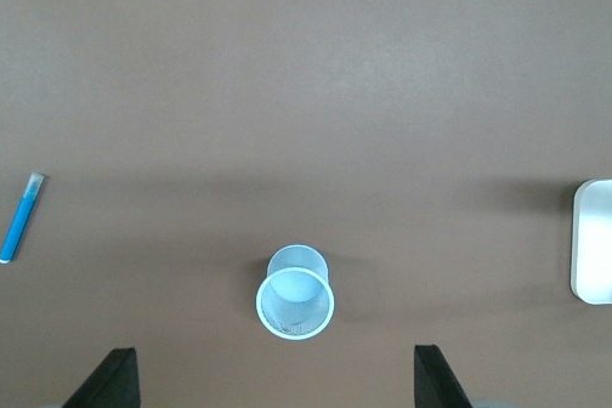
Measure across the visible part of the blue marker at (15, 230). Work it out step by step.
Real size: about 13.2 cm
Edges: (3, 262), (39, 173)
Apparent size = sqrt((39 - 3)^2 + (262 - 173)^2) = 96 px
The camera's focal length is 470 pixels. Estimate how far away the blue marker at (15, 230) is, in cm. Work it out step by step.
Depth = focal length * real size / apparent size = 470 * 13.2 / 96 = 64.6 cm
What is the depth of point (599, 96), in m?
0.598
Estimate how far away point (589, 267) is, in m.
0.616
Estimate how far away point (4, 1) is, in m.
0.591
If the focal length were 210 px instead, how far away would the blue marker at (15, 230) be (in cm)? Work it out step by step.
Depth = focal length * real size / apparent size = 210 * 13.2 / 96 = 28.9 cm
